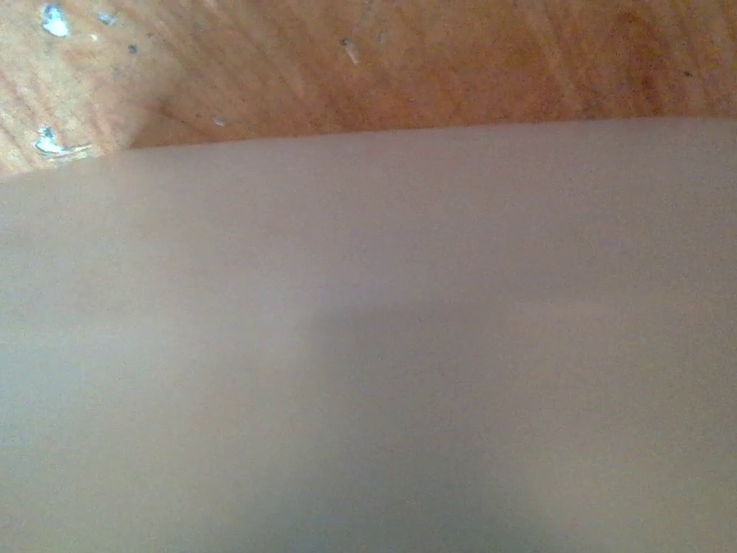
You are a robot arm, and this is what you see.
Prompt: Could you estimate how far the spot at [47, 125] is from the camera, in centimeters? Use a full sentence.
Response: From the lens, the spot at [47, 125] is about 6.9 centimeters away.

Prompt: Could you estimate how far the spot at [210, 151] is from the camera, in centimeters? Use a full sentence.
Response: From the lens, the spot at [210, 151] is about 6.6 centimeters away.

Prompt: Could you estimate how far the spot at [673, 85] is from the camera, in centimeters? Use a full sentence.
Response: From the lens, the spot at [673, 85] is about 6.8 centimeters away.

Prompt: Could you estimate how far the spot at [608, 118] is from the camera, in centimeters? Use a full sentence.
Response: From the lens, the spot at [608, 118] is about 7.0 centimeters away.

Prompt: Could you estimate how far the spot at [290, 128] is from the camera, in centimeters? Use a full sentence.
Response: From the lens, the spot at [290, 128] is about 6.9 centimeters away.

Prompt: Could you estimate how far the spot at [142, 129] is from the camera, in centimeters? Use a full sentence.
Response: From the lens, the spot at [142, 129] is about 6.9 centimeters away.

